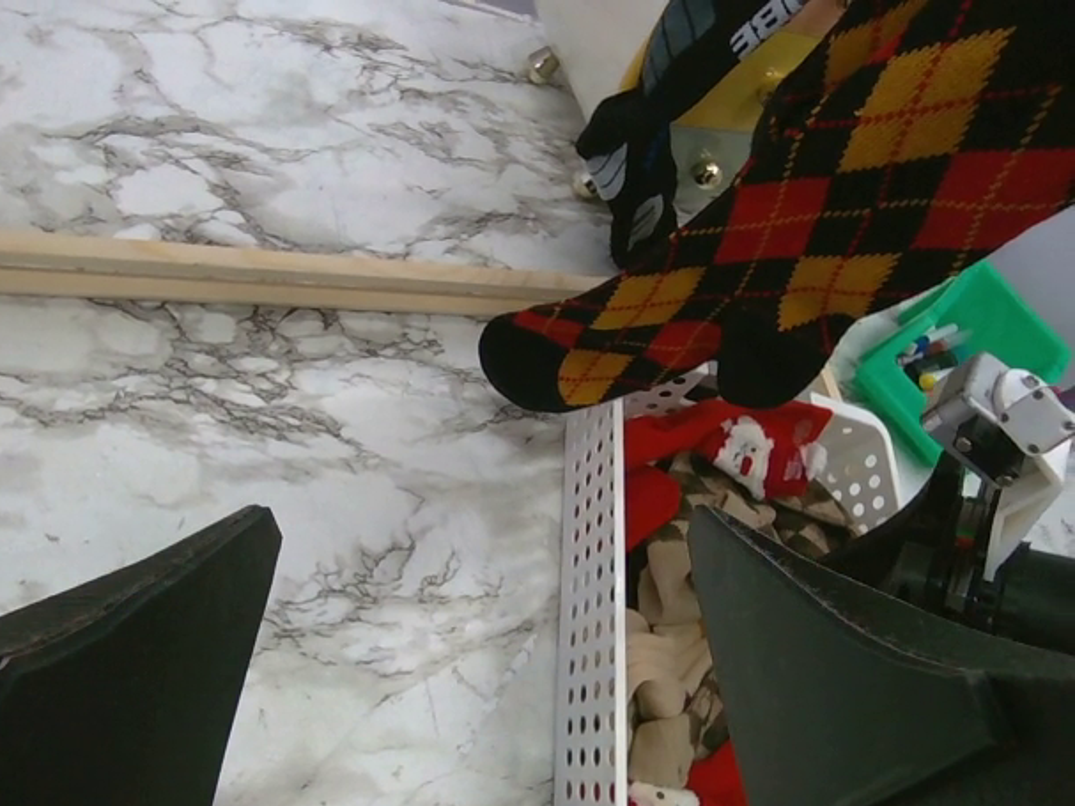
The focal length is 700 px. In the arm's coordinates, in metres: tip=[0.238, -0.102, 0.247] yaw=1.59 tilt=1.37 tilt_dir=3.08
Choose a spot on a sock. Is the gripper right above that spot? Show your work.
Sock: pixel (916, 146)
Going straight down, the gripper lands at: (322, 675)
Error right in the image ≈ 0.117 m
Error up in the image ≈ 0.119 m
Image right, in the arm's axes = (cos(yaw), sin(yaw)) = (cos(1.59), sin(1.59)) = (-0.019, 1.000)
Image up, in the arm's axes = (-sin(yaw), cos(yaw)) = (-1.000, -0.019)
Move = error right × image right + error up × image up = 0.117 × (-0.019, 1.000) + 0.119 × (-1.000, -0.019) = (-0.121, 0.115) m
Goal = tip + move = (0.238, -0.102) + (-0.121, 0.115) = (0.117, 0.013) m
Length of the move = √((-0.121)² + 0.115²) = 0.167 m
Lined up (within 0.02 m)? 0.167 ≥ 0.02, so no
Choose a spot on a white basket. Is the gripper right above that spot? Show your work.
White basket: pixel (859, 473)
Going straight down, the gripper lands at: (322, 675)
Error right in the image ≈ 0.330 m
Error up in the image ≈ 0.140 m
Image right, in the arm's axes = (cos(yaw), sin(yaw)) = (cos(1.59), sin(1.59)) = (-0.019, 1.000)
Image up, in the arm's axes = (-sin(yaw), cos(yaw)) = (-1.000, -0.019)
Move = error right × image right + error up × image up = 0.330 × (-0.019, 1.000) + 0.140 × (-1.000, -0.019) = (-0.146, 0.327) m
Goal = tip + move = (0.238, -0.102) + (-0.146, 0.327) = (0.092, 0.225) m
Length of the move = √((-0.146)² + 0.327²) = 0.358 m
Lined up (within 0.02 m)? 0.358 ≥ 0.02, so no
